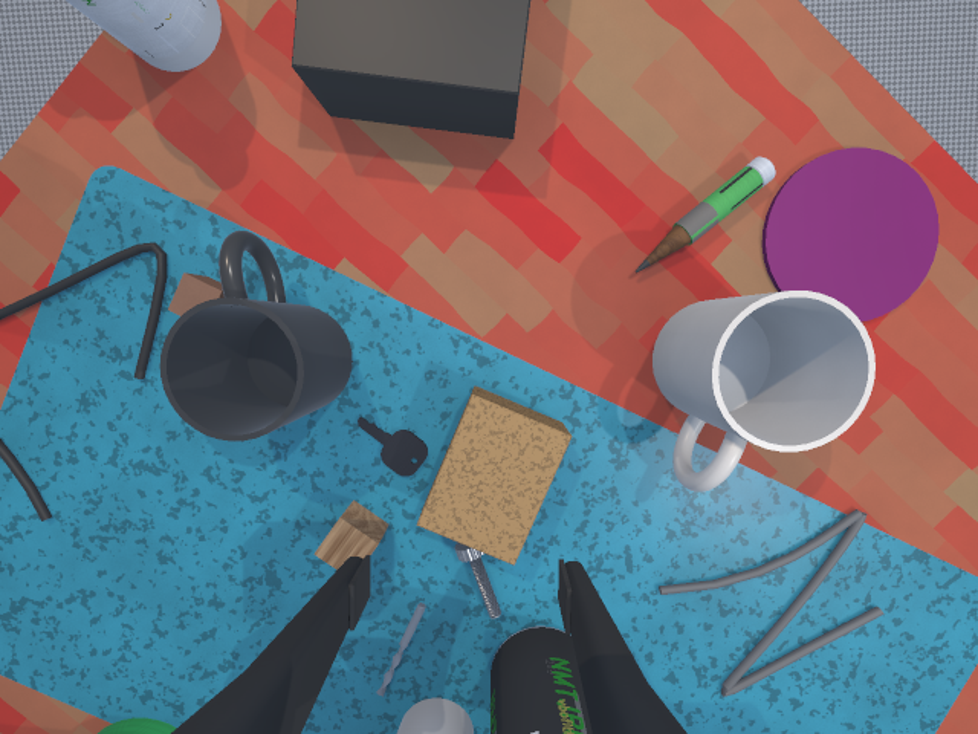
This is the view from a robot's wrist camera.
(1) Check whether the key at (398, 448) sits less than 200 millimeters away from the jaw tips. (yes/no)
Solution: Yes
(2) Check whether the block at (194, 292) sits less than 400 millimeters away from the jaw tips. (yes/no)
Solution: Yes
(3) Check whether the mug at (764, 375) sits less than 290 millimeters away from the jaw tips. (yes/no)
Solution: Yes
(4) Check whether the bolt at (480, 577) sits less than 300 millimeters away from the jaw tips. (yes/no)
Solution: Yes
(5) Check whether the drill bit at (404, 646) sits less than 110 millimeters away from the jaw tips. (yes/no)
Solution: No
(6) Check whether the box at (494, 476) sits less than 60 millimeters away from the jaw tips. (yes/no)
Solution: No
